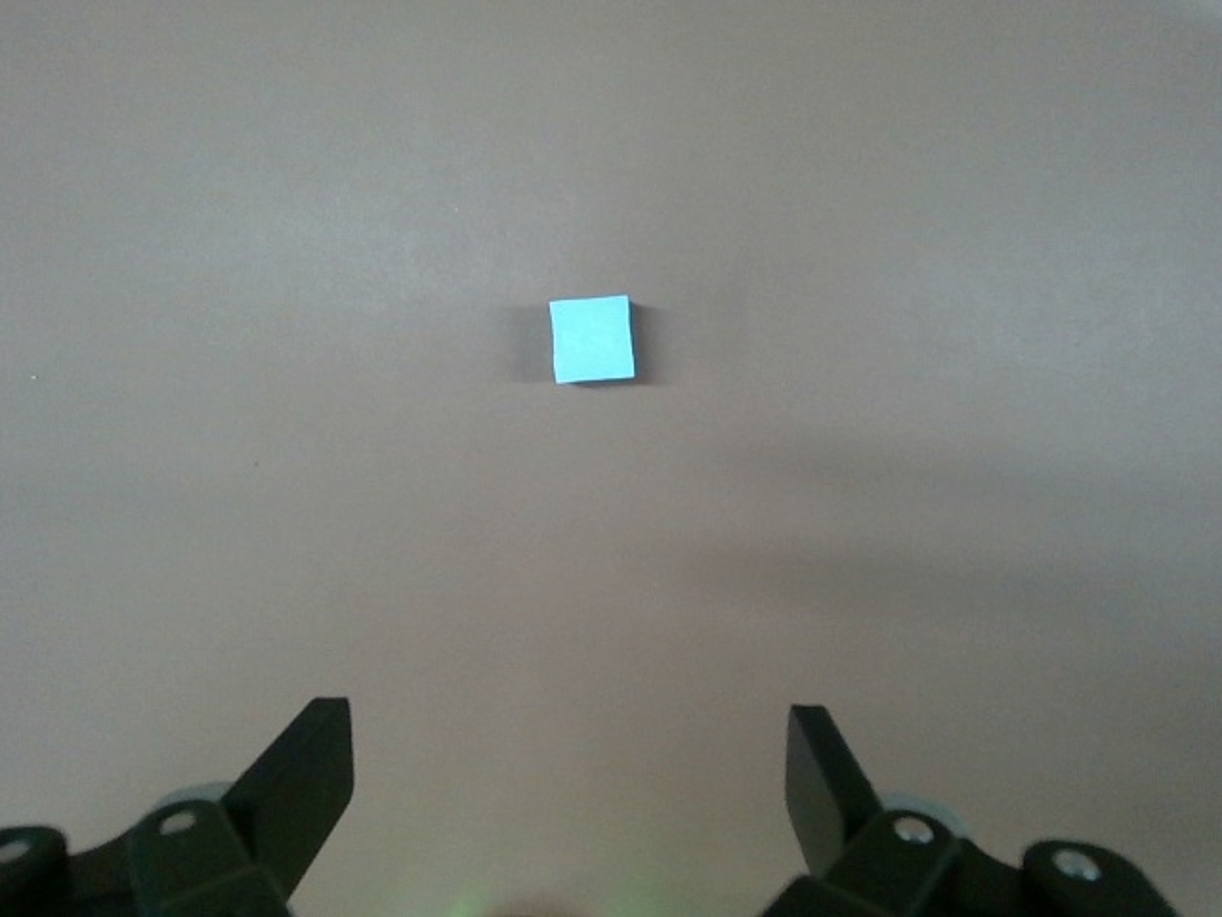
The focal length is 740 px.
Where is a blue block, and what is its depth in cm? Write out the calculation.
Position in the image: (592, 329)
Edge pixels: (590, 299), (595, 381)
Size in the image = √((595 − 590)² + (381 − 299)²) = 82 px
Actual size ≈ 6.0 cm
Depth = focal length × actual size / size in the image = 740 × 6.0 / 82 = 54.1 cm
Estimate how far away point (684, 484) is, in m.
0.622
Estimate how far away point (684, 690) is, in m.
0.651
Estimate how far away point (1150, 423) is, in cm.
60.8
